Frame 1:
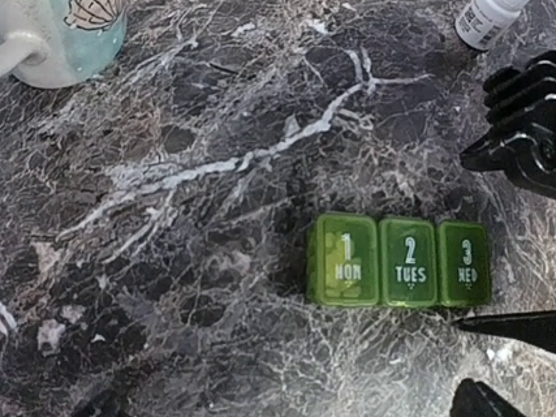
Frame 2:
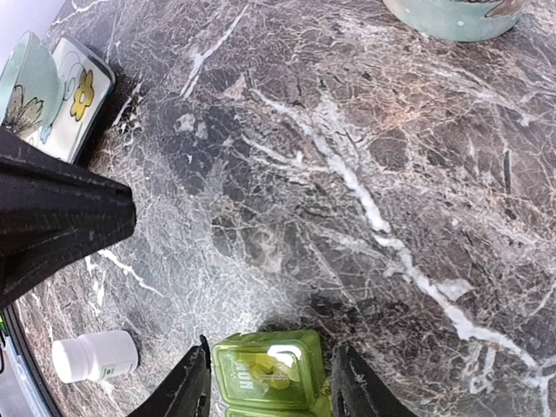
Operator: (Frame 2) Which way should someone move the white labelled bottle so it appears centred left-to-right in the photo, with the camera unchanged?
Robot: Right
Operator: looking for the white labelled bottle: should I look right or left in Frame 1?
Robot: Right
